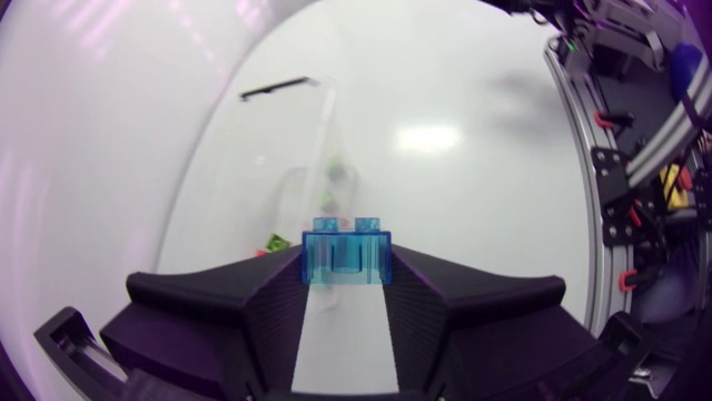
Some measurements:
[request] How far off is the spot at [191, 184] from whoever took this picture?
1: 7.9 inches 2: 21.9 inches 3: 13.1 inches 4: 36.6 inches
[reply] 2: 21.9 inches
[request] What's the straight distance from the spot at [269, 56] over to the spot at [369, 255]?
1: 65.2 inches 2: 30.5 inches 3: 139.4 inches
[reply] 2: 30.5 inches
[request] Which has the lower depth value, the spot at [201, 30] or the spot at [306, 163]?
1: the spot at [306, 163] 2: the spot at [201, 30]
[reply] 1: the spot at [306, 163]
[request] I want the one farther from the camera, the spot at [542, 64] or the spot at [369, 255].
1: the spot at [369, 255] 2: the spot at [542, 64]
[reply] 2: the spot at [542, 64]
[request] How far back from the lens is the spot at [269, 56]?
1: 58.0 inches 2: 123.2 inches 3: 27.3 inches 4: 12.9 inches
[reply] 3: 27.3 inches
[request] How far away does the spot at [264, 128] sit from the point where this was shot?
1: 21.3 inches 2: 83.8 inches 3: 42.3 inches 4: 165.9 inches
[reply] 1: 21.3 inches
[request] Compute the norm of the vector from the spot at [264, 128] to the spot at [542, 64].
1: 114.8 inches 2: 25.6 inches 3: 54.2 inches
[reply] 2: 25.6 inches
